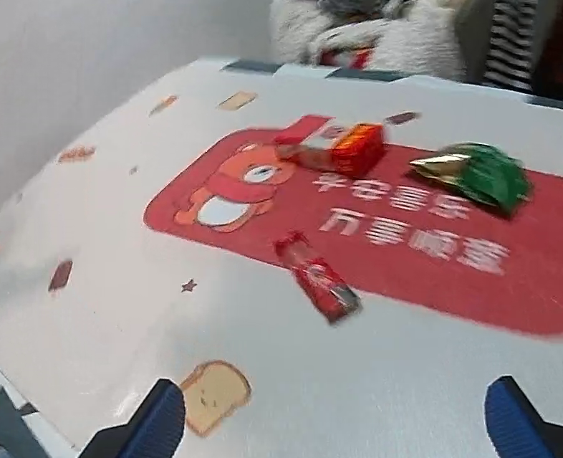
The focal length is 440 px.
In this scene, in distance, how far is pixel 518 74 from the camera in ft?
2.096

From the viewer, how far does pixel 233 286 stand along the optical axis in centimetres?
30.3

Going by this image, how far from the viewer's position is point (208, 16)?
3.436 feet

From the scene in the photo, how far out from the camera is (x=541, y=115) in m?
0.408

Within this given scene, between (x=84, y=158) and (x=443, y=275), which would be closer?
(x=443, y=275)

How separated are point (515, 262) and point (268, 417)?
0.614 feet

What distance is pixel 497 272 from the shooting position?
26.2 centimetres

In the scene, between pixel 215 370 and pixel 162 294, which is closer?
pixel 215 370

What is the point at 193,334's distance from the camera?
0.909 feet

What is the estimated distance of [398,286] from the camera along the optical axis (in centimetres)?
27.1

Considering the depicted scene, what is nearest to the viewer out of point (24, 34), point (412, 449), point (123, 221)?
point (412, 449)

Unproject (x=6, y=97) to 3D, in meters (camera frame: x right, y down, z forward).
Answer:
(-0.762, -0.372, 1.003)

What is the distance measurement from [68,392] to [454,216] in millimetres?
305

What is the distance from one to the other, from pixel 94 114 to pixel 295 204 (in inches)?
38.46

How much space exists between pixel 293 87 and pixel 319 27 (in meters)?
0.399

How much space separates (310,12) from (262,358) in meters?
0.842

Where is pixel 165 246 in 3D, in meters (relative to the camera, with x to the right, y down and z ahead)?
(-0.095, 0.013, 0.355)

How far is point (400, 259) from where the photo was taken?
0.290m

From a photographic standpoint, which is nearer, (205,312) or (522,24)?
(205,312)

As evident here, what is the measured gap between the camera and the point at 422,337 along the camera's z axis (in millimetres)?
238

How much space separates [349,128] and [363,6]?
572 millimetres

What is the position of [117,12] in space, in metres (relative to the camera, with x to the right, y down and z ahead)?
(-0.431, -0.554, 0.976)

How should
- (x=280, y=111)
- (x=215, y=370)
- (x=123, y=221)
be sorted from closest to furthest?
(x=215, y=370) < (x=123, y=221) < (x=280, y=111)
